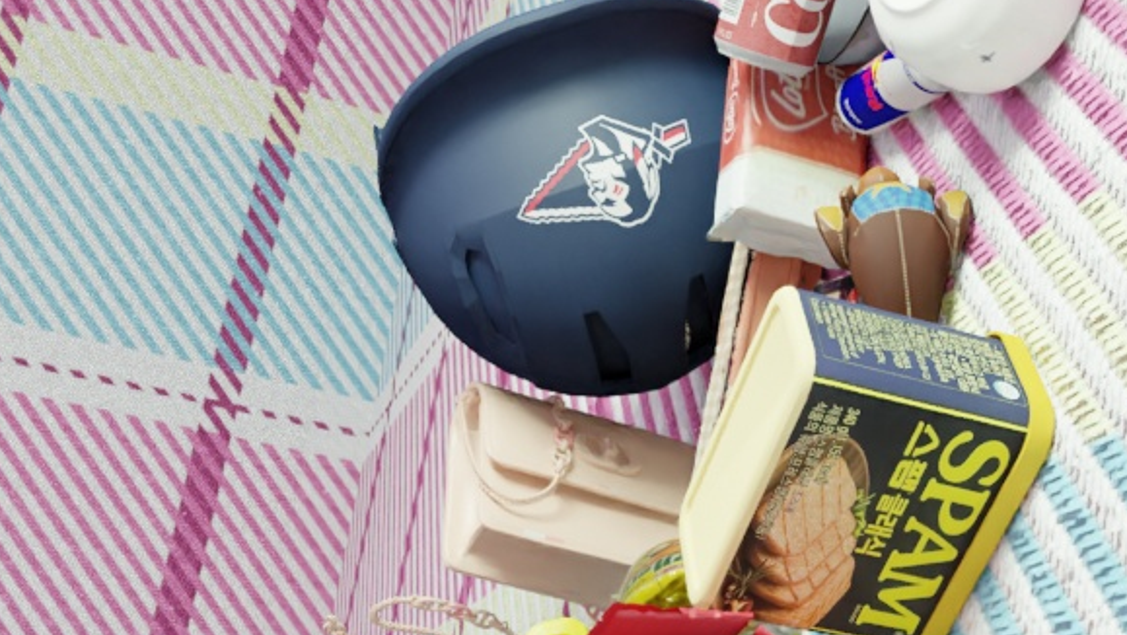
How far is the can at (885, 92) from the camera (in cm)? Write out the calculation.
Edge pixels: (837, 113), (947, 91)
Physical span ≈ 5.5 cm
Span in the image = √((947 - 837)² + (113 - 91)²) = 112 px
Focal length ≈ 1790 px
Distance = focal length × physical span / span in the image = 1790 × 5.5 / 112 = 87.9 cm
